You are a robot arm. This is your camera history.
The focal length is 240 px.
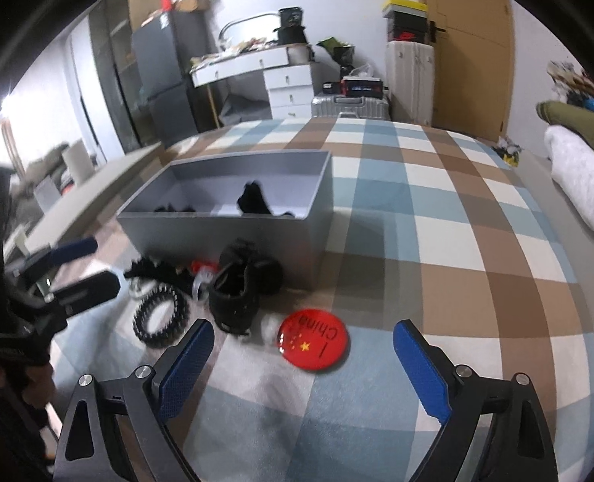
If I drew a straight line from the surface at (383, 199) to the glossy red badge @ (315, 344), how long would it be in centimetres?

Roughly 17.2 cm.

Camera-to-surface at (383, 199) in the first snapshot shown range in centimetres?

Roughly 23.6 cm.

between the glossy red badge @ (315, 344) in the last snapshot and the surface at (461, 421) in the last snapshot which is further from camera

The glossy red badge @ (315, 344) in the last snapshot.

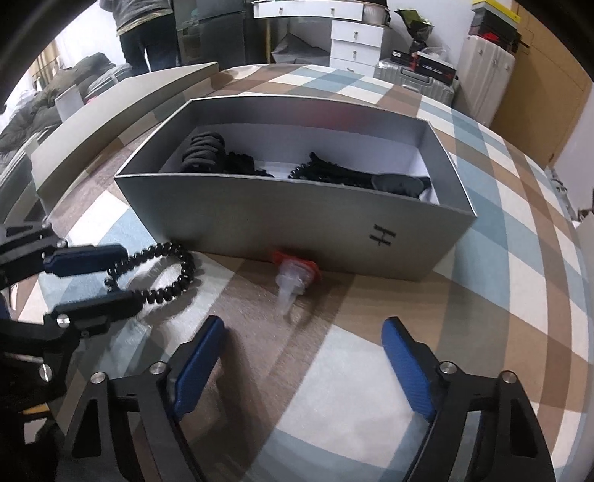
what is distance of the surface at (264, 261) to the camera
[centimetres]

Roughly 14.0 cm.

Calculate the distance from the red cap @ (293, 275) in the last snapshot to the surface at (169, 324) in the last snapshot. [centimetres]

Roughly 7.8 cm.

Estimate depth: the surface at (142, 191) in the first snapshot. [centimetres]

Roughly 19.6 cm.

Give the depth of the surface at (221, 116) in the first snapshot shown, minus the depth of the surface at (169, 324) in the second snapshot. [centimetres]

161.1 cm.

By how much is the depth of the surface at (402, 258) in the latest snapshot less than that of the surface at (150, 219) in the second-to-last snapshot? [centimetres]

4.0 cm.

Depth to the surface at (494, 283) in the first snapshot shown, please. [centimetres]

Roughly 14.0 cm.

